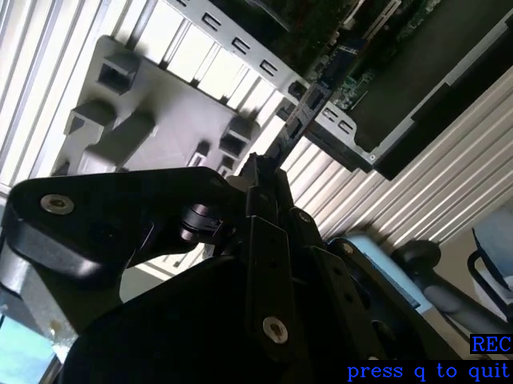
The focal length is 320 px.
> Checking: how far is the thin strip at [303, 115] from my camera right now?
14.8 centimetres.
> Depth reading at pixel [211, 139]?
40.0 centimetres.
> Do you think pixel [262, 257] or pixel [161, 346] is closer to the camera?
Pixel [161, 346].
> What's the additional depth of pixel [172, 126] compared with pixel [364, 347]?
32.5 centimetres.
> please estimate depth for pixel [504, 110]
39.4 centimetres.
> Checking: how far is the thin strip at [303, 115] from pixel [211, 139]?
26.6 centimetres.
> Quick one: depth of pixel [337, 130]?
22.6 centimetres.
